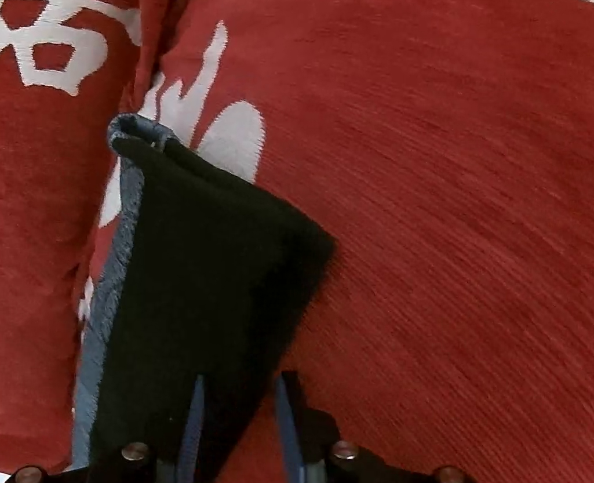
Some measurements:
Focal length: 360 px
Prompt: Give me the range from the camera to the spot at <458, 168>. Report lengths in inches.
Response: 3.7 inches.

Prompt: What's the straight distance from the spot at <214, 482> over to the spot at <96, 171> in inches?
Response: 10.0 inches.

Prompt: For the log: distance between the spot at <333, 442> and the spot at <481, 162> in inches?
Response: 3.3 inches.

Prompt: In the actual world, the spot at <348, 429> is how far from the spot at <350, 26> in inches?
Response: 5.8 inches.

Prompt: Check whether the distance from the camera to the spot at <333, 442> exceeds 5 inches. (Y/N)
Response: N.

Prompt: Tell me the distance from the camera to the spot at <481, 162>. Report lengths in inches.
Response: 3.5 inches.

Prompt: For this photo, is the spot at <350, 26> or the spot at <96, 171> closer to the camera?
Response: The spot at <350, 26>.

